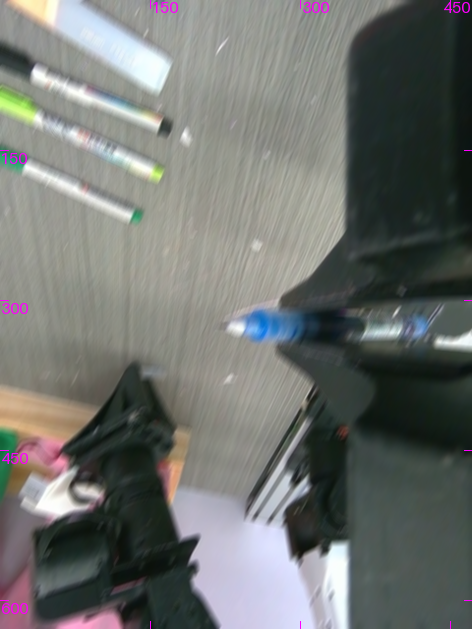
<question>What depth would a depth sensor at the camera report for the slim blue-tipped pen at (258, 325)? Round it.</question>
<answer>about 11 centimetres</answer>
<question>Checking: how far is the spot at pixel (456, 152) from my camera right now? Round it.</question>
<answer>about 3 centimetres</answer>
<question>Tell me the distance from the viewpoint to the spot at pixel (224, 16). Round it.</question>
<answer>about 24 centimetres</answer>
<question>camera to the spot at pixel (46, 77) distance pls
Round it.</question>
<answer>about 27 centimetres</answer>
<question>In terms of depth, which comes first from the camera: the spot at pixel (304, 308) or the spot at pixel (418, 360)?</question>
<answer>the spot at pixel (418, 360)</answer>
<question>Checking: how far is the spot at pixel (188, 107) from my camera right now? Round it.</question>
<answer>about 28 centimetres</answer>
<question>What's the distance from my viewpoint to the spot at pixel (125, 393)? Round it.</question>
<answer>about 43 centimetres</answer>
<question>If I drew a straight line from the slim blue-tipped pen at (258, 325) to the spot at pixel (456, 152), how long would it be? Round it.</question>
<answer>about 8 centimetres</answer>
